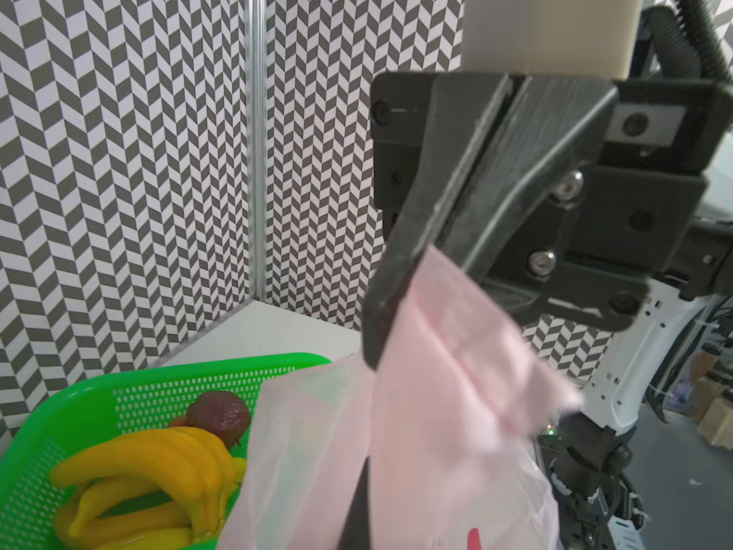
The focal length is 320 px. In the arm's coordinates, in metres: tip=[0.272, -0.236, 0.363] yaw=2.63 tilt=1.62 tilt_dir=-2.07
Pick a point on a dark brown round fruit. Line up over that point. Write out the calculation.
Dark brown round fruit: at (220, 412)
Where the gripper would land: (372, 474)
Error right in the picture ≈ -0.179 m
Error up in the picture ≈ 0.277 m
Picture right, in the arm's axes = (cos(yaw), sin(yaw)) = (cos(2.63), sin(2.63)) = (-0.872, 0.490)
Picture up, in the arm's axes = (-sin(yaw), cos(yaw)) = (-0.490, -0.872)
Move = error right · picture right + error up · picture up = -0.179 · (-0.872, 0.490) + 0.277 · (-0.490, -0.872) = (0.020, -0.329) m
New position = tip + move = (0.272, -0.236) + (0.020, -0.329) = (0.292, -0.565) m
Length of the move = √(0.020² + (-0.329)²) = 0.330 m
Lined up before the move (within 0.02 m)? 0.330 ≥ 0.02, so no
